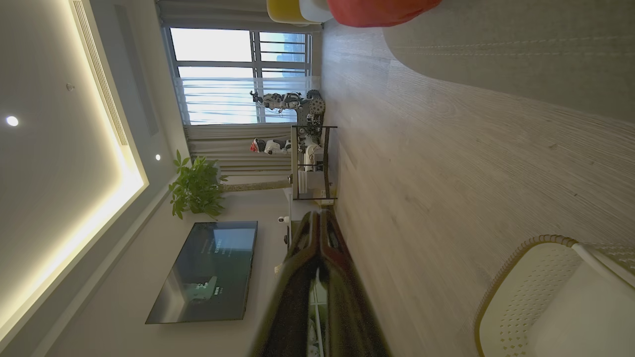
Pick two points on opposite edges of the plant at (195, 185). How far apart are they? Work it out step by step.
Real size: about 74.4 cm
Edges: (171, 183), (223, 189)
Apparent size = sqrt((223 - 171)^2 + (189 - 183)^2) = 52 px
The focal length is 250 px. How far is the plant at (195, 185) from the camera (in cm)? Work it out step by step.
Depth = focal length * real size / apparent size = 250 * 74.4 / 52 = 357.7 cm
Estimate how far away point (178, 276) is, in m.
2.46
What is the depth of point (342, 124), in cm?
223.5
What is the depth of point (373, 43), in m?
1.35
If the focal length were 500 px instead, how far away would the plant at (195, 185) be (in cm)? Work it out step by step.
Depth = focal length * real size / apparent size = 500 * 74.4 / 52 = 715.4 cm
